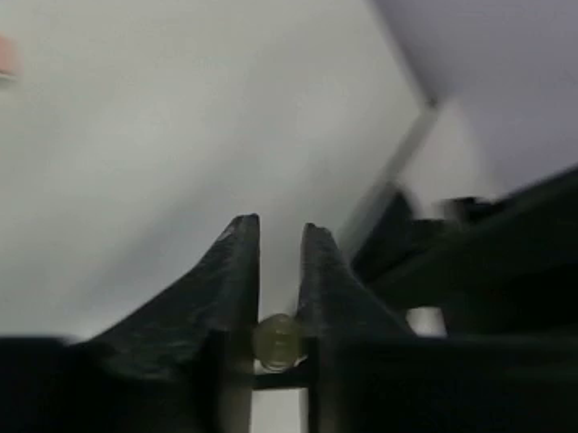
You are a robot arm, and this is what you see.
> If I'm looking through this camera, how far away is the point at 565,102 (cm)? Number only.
74.6
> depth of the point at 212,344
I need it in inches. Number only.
3.3
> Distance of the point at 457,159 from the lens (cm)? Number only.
80.6
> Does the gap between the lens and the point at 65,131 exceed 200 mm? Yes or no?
yes
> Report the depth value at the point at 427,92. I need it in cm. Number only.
82.6
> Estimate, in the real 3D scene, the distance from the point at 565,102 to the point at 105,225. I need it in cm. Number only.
57.1
